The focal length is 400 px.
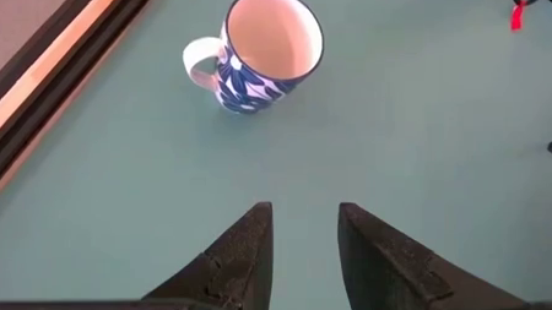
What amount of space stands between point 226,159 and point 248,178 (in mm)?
28

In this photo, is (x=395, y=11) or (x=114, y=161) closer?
(x=114, y=161)

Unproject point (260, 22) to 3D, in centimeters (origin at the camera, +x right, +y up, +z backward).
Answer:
(-1.3, 10.8, -32.1)

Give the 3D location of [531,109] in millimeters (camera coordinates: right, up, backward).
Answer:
(356, 63, -553)

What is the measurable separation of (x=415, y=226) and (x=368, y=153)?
9.6 cm

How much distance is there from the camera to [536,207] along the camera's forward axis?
51.2cm

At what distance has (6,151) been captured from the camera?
321 mm

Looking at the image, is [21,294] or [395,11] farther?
[395,11]

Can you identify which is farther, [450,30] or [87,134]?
[450,30]

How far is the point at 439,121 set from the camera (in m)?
0.493

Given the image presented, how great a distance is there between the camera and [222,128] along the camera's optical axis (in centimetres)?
39.9

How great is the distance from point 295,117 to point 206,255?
36.2 cm

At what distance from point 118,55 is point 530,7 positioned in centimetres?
60.3

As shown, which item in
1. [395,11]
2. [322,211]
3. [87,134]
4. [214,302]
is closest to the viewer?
[214,302]

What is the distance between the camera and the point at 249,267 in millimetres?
68

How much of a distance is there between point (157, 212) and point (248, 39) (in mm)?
173

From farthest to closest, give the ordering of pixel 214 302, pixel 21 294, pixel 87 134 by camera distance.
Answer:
pixel 87 134, pixel 21 294, pixel 214 302

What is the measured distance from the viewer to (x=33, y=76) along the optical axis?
13.48 inches

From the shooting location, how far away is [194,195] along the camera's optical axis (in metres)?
0.374

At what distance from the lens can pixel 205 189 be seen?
1.242ft

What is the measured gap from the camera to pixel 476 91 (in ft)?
1.730

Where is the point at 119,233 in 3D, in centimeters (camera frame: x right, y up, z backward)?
(-13.7, -6.8, -34.4)

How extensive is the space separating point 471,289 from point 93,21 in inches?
15.63
